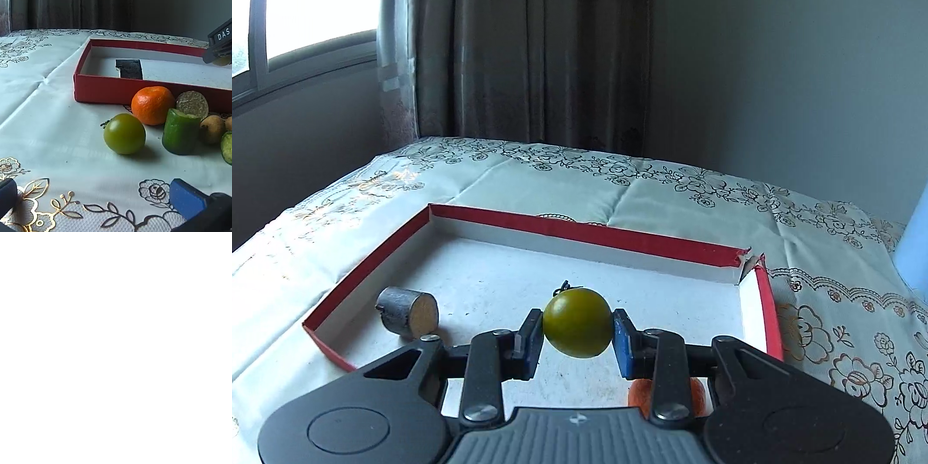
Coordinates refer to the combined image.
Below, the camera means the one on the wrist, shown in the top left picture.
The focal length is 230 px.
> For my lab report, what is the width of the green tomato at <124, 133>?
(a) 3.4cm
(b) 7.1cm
a
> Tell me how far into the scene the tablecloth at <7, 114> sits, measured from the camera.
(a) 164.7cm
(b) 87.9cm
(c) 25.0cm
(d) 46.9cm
c
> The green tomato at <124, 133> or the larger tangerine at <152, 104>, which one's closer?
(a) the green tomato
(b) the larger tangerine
a
